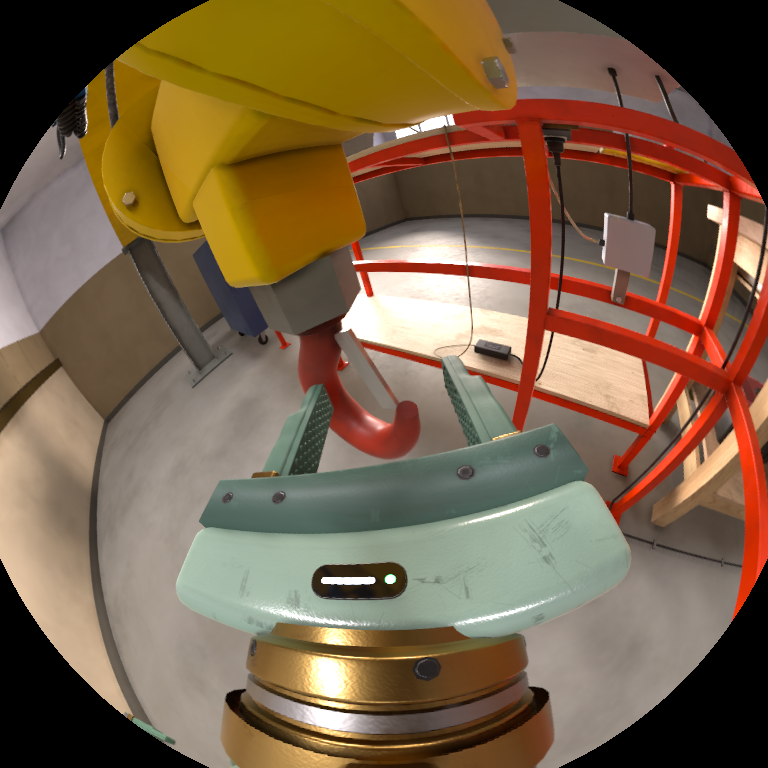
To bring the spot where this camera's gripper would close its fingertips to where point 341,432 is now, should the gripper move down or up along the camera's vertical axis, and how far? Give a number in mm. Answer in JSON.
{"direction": "down", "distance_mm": 43}

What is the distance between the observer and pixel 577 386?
622 mm

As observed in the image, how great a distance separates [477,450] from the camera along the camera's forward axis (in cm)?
6.1

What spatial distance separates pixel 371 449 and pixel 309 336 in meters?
0.110

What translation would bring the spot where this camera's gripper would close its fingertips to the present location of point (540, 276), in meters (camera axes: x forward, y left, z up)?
(0.161, -0.239, 0.165)

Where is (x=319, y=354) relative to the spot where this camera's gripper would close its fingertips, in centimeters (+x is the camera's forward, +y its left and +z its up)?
(0.1, 4.0, 1.9)

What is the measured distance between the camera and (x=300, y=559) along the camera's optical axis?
0.143 ft

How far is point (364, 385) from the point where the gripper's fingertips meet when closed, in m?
1.097

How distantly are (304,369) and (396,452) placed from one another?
9.1cm

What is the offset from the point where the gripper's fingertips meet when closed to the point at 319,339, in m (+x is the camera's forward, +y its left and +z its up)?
(-0.009, 0.038, 0.026)

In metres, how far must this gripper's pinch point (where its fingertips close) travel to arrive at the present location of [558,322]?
0.357

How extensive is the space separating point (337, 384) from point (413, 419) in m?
0.081

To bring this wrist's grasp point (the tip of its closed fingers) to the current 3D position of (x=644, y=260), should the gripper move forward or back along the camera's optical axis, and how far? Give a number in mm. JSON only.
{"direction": "forward", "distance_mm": 87}

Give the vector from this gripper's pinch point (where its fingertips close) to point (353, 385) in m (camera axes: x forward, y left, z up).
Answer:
(1.113, 0.153, -0.007)

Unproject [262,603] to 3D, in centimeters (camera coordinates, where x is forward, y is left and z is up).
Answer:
(3.4, 2.5, -4.5)

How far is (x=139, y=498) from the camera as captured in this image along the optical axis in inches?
38.37

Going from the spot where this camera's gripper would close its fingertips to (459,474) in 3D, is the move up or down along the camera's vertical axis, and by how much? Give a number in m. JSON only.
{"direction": "down", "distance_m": 0.021}

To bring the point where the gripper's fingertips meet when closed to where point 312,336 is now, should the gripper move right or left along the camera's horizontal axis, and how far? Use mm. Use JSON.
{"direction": "left", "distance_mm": 42}

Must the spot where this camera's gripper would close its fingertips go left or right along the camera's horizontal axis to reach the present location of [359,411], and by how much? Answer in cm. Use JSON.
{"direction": "left", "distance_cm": 2.2}

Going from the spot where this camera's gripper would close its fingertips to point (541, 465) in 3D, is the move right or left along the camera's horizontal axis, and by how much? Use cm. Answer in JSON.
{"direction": "right", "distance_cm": 3.7}
